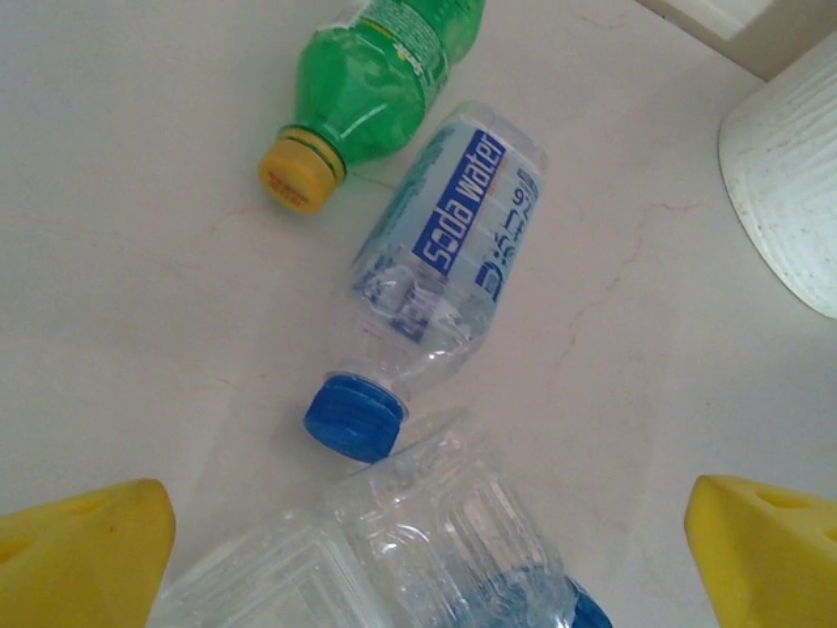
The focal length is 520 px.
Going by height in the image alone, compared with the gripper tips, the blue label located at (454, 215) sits higher.
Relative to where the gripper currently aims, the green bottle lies 2.1 centimetres left and 7.1 centimetres up.
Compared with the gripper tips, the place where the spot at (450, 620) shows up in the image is lower.
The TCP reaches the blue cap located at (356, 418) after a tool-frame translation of 2.2 centimetres left, 3.0 centimetres down and 6.6 centimetres forward.
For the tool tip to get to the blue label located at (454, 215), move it 1.1 centimetres right, 2.1 centimetres up and 12.3 centimetres forward.
